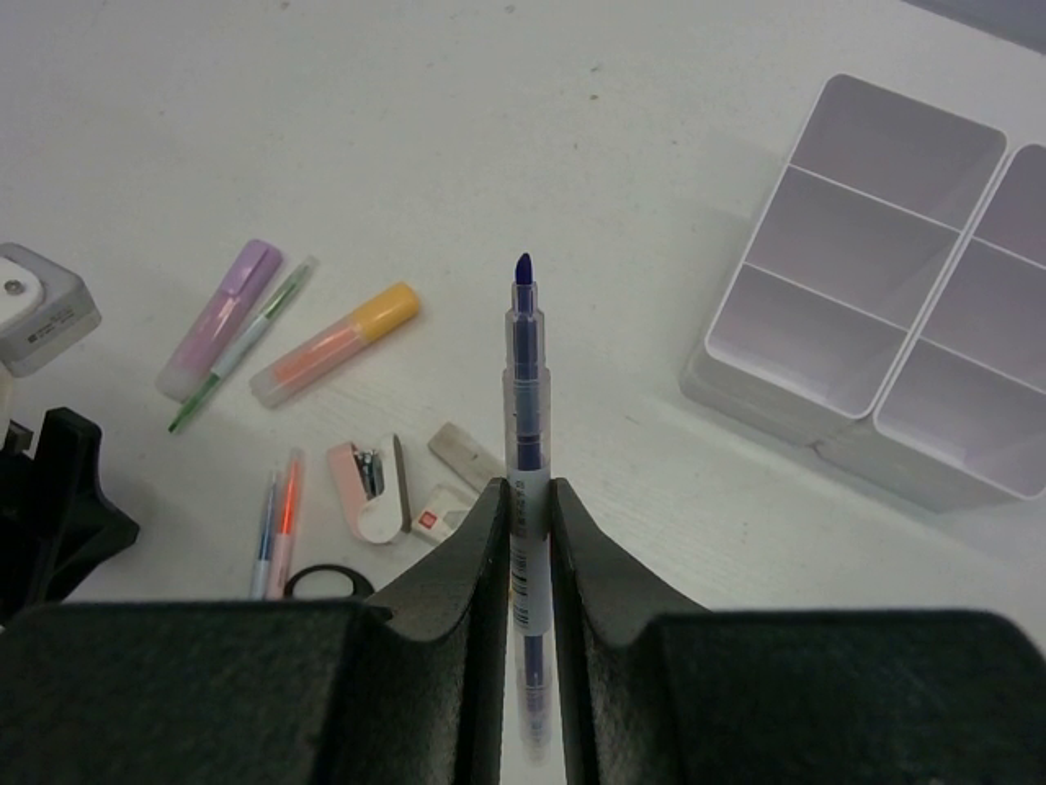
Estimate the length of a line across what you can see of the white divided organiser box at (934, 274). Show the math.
True span ≈ 19.2 cm
Edges: (846, 467), (1001, 131)
Span in the image = √((1001 - 846)² + (467 - 131)²) = 370 px
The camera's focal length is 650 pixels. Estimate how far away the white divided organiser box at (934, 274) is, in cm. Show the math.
Depth = focal length · true span / span in the image = 650 · 19.2 / 370 = 33.7 cm
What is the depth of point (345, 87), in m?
0.48
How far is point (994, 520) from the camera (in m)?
0.39
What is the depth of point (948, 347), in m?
0.35
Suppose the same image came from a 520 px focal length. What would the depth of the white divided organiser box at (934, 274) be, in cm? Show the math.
Depth = focal length · true span / span in the image = 520 · 19.2 / 370 = 27.0 cm
